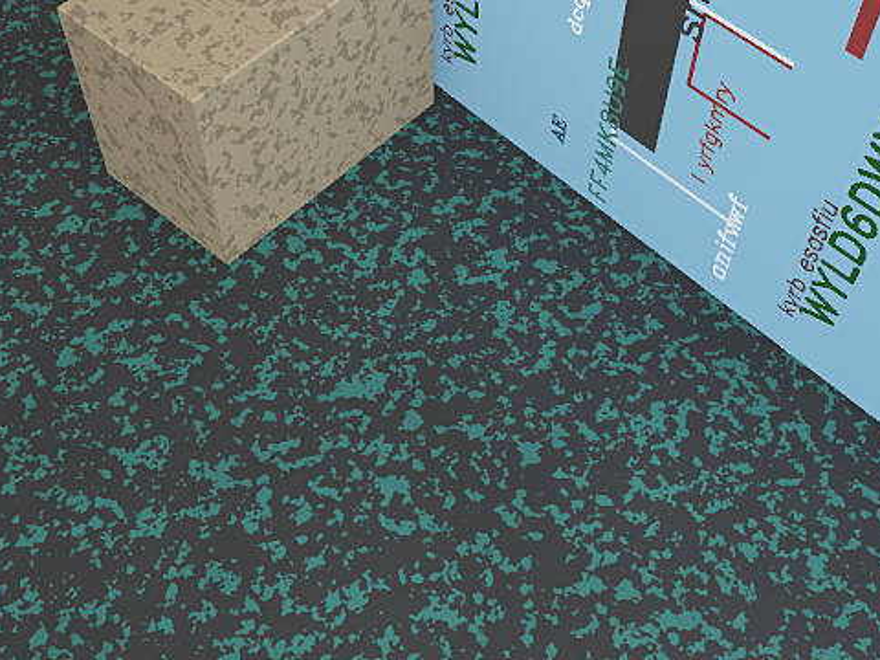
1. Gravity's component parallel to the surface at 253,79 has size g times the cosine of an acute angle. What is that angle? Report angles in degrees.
Approximately 0°
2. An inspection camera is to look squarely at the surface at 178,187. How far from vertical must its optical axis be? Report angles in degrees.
Approximately 90°
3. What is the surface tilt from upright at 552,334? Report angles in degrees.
Approximately 90°
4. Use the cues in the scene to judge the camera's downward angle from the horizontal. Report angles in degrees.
Approximately 54°
